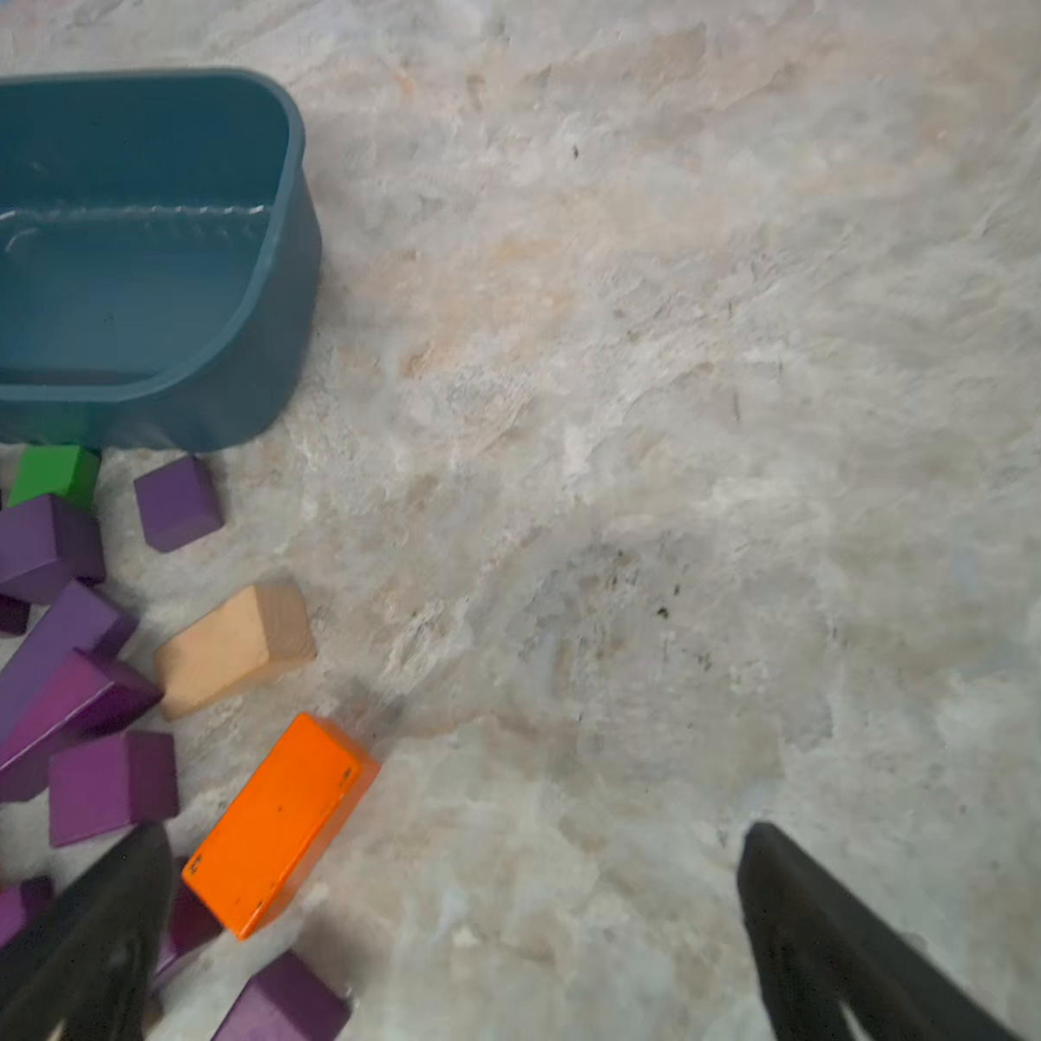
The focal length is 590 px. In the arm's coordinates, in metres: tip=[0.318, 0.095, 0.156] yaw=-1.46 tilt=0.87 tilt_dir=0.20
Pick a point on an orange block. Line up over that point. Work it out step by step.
Orange block: pixel (281, 825)
Where the gripper would land: (511, 815)
Gap right in the image ≈ -0.079 m
Gap up in the image ≈ -0.002 m
Image right, in the arm's axes = (cos(yaw), sin(yaw)) = (cos(-1.46), sin(-1.46)) = (0.111, -0.994)
Image up, in the arm's axes = (-sin(yaw), cos(yaw)) = (0.994, 0.111)
Move = gap right · image right + gap up · image up = -0.079 · (0.111, -0.994) + (-0.002) · (0.994, 0.111) = (-0.011, 0.078) m
Target = tip + move = (0.318, 0.095) + (-0.011, 0.078) = (0.307, 0.173) m
Distance to move = √((-0.011)² + 0.078²) = 0.079 m
Lined up to begin with (within 0.02 m)? 0.079 ≥ 0.02, so no
